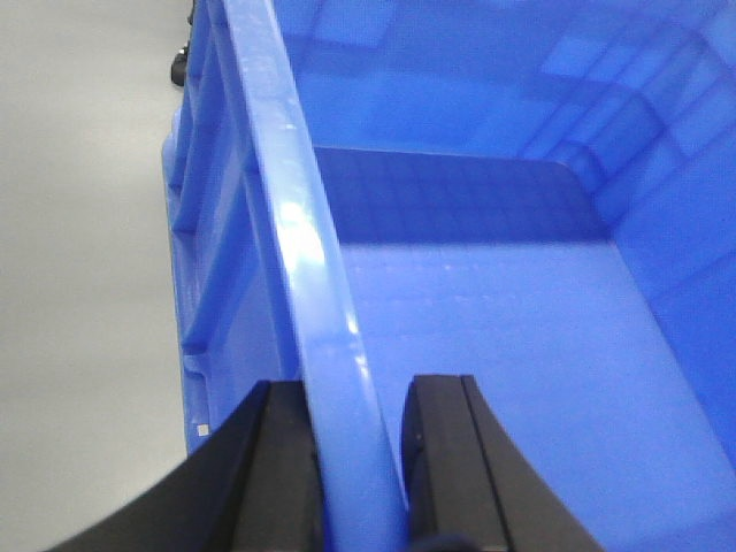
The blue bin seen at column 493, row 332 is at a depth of 0.34 m.
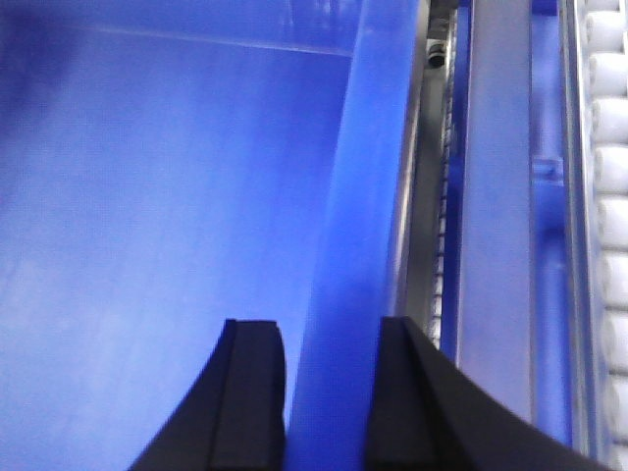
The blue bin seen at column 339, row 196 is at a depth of 0.16 m.
